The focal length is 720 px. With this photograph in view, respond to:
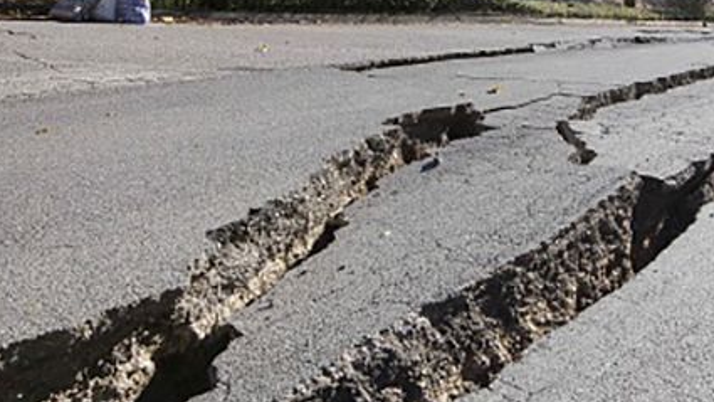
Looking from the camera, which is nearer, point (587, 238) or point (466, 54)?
point (587, 238)

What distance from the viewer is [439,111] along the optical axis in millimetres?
3754

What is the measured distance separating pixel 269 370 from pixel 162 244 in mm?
651

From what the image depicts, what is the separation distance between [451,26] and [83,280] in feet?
36.5

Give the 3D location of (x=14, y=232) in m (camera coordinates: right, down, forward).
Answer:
(-0.91, 0.09, 2.07)

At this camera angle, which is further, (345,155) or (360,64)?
(360,64)

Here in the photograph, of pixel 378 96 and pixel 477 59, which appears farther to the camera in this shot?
pixel 477 59

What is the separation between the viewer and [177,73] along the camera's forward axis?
5276 millimetres

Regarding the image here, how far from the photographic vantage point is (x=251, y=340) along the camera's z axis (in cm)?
156

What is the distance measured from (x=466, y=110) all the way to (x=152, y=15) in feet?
26.5

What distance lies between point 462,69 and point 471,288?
170 inches

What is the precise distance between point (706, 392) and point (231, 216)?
1367mm

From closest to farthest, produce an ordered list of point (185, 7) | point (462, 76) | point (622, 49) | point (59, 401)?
point (59, 401), point (462, 76), point (622, 49), point (185, 7)

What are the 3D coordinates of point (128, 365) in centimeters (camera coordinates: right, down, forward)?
(-44, 33, 148)

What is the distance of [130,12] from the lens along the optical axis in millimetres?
9727

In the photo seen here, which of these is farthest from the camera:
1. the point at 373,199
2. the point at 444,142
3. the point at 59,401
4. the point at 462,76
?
the point at 462,76

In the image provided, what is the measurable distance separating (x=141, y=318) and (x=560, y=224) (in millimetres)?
1250

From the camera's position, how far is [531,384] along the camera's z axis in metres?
1.60

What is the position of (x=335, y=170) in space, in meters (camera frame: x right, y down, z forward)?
(-0.07, -0.11, 2.74)

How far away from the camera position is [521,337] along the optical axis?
180cm

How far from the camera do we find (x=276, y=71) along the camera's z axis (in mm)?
5441

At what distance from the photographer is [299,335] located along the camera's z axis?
156 cm

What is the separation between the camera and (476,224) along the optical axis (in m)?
2.21
